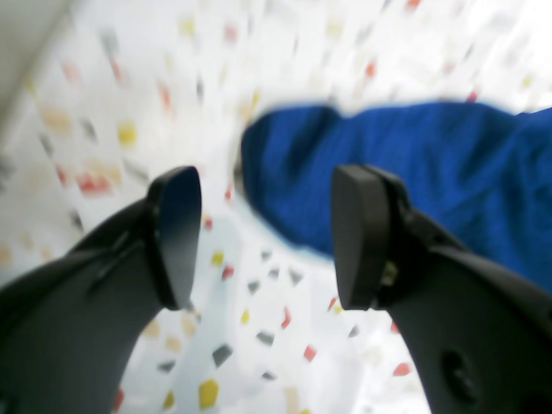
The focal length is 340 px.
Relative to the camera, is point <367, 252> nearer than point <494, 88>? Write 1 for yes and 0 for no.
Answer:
1
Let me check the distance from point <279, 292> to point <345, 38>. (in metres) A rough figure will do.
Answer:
About 0.16m
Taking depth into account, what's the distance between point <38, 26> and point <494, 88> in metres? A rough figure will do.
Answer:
About 0.28m
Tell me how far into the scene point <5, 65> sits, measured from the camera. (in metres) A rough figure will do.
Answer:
About 0.18m
